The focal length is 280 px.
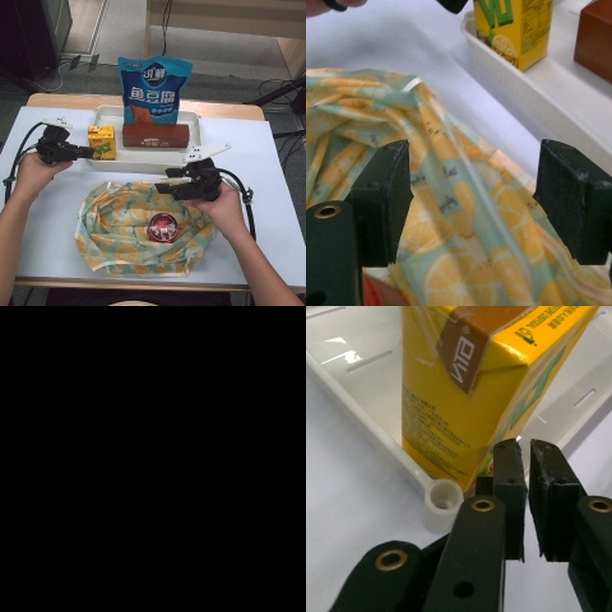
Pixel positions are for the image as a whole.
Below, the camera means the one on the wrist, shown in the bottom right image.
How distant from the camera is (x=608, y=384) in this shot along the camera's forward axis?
0.756 feet

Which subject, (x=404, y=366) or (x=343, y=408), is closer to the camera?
(x=404, y=366)

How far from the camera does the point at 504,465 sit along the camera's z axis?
86 mm

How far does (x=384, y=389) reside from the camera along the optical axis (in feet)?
0.62

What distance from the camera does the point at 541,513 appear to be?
0.08m

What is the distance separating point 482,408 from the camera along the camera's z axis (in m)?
0.08

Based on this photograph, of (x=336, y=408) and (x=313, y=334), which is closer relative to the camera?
(x=336, y=408)

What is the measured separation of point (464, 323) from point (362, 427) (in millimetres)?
98

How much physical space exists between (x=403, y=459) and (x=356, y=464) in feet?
0.16

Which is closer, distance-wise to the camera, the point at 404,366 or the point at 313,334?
the point at 404,366

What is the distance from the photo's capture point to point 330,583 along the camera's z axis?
5.37 inches

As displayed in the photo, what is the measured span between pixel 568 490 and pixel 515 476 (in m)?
0.01

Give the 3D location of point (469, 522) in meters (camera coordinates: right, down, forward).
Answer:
(0.003, 0.015, 0.067)

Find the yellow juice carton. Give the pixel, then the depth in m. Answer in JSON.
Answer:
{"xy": [468, 388], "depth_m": 0.082}

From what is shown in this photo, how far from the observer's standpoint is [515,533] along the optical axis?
0.254 ft

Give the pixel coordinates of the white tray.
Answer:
[352,388]

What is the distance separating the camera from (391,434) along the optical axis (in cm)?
17.4

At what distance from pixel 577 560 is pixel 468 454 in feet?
0.17

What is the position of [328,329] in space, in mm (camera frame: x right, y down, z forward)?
(-91, -91, 208)
